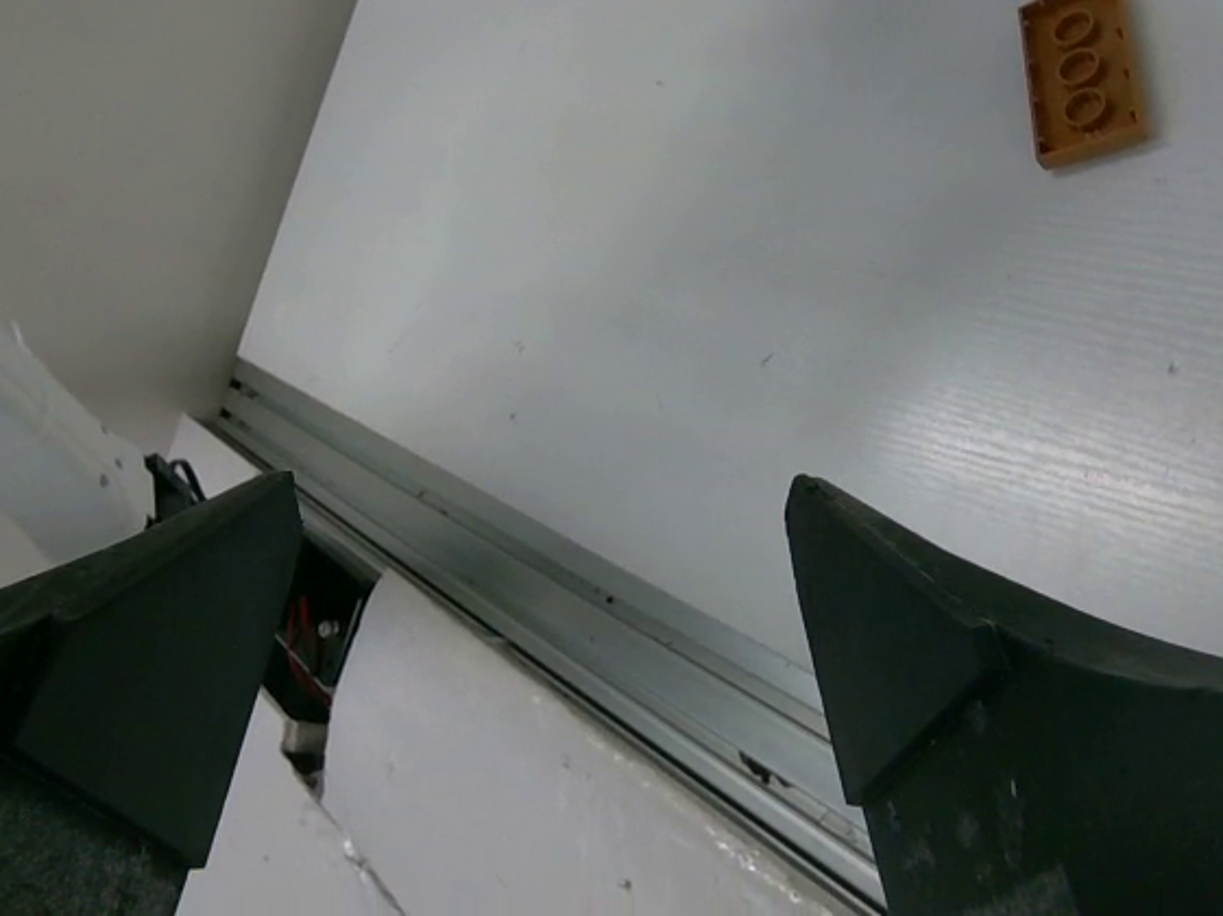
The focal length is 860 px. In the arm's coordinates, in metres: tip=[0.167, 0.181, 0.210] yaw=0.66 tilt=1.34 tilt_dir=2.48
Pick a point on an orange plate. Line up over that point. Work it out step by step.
Orange plate: at (1080, 49)
Going straight down, the gripper lands at: (992, 597)
Offset right in the picture ≈ 0.064 m
Offset up in the picture ≈ 0.176 m
Picture right, in the arm's axes = (cos(yaw), sin(yaw)) = (cos(0.66), sin(0.66)) = (0.790, 0.613)
Picture up, in the arm's axes = (-sin(yaw), cos(yaw)) = (-0.613, 0.790)
Move = offset right * picture right + offset up * picture up = 0.064 * (0.790, 0.613) + 0.176 * (-0.613, 0.790) = (-0.057, 0.178) m
Goal = tip + move = (0.167, 0.181) + (-0.057, 0.178) = (0.110, 0.359) m
Length of the move = sqrt((-0.057)^2 + 0.178^2) = 0.187 m
Lined up before the move (within 0.02 m)? 0.187 >= 0.02, so no
